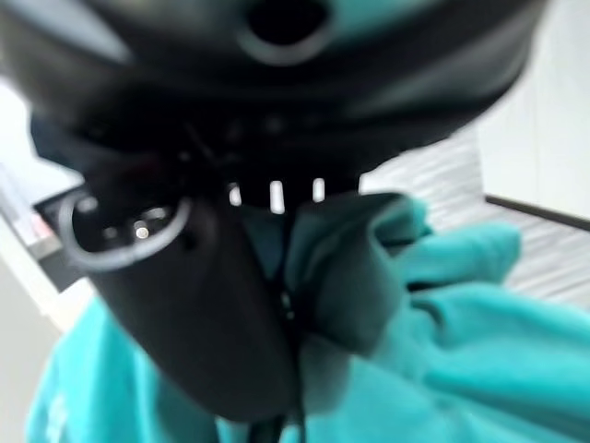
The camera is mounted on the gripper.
Let me know how far beyond the spot at pixel (177, 372) the spot at pixel (413, 228) sits along the viewing direction. In centimetres, please. Answer in JSON. Answer: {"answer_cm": 2.7}
What is the true 3D distance from the spot at pixel (153, 362) to the spot at pixel (339, 350) (centimetres)? Answer in JSON. Answer: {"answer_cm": 4.5}
How far is the spot at pixel (78, 231) from me, looking through this camera (centimetres)? Answer in JSON. Answer: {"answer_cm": 5.6}
does the camera sit more than 4cm from the spot at pixel (153, 362)
Answer in JSON. Answer: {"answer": true}
Estimate, in the real 3D scene, the distance from the spot at pixel (177, 372) to the spot at pixel (413, 228). In centimetres, please. Answer in JSON. Answer: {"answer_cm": 7.9}
